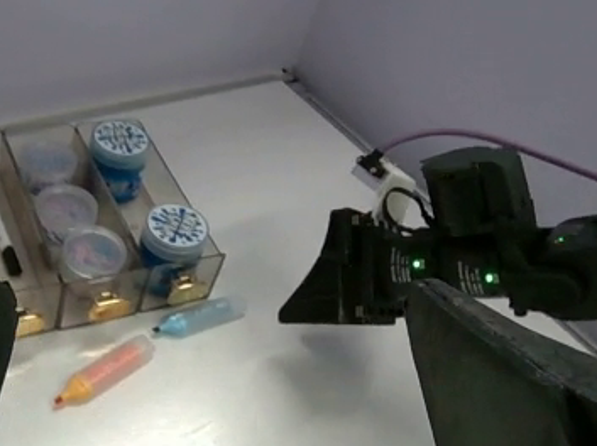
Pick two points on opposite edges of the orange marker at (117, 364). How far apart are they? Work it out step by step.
Physical size ≈ 10.1 cm
Edges: (55, 404), (151, 343)
Apparent size = √((151 - 55)² + (404 - 343)²) = 114 px
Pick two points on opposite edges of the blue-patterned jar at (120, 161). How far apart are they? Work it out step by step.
Physical size ≈ 5.5 cm
Edges: (93, 161), (146, 161)
Apparent size = 146 - 93 = 53 px
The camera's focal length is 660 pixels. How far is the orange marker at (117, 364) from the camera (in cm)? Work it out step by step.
Depth = focal length × physical size / apparent size = 660 × 10.1 / 114 = 58.5 cm
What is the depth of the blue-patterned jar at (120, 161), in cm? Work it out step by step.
Depth = focal length × physical size / apparent size = 660 × 5.5 / 53 = 68.5 cm
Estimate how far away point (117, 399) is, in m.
0.57
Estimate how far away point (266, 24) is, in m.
0.99
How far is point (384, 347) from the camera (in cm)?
69.8
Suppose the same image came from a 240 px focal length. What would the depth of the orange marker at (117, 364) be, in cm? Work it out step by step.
Depth = focal length × physical size / apparent size = 240 × 10.1 / 114 = 21.3 cm
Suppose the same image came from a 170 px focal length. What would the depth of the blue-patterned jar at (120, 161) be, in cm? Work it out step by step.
Depth = focal length × physical size / apparent size = 170 × 5.5 / 53 = 17.6 cm
